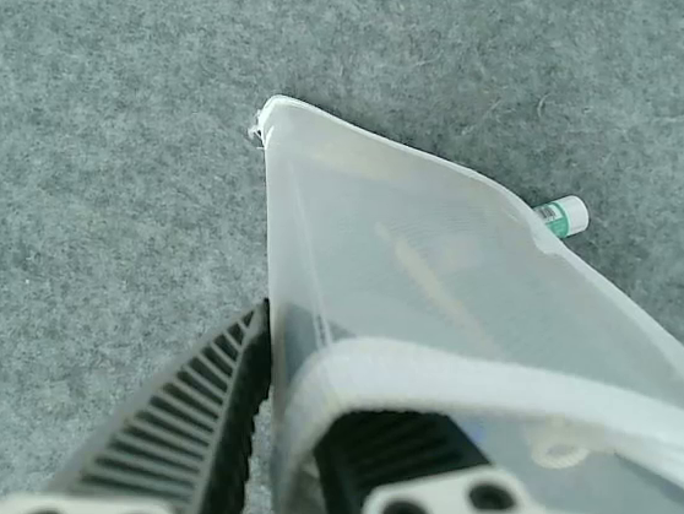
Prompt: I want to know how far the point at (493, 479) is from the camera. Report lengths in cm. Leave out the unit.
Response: 7.5

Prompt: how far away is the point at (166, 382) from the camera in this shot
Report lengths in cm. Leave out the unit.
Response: 10.0

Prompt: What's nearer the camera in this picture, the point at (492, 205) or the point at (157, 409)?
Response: point at (157, 409)

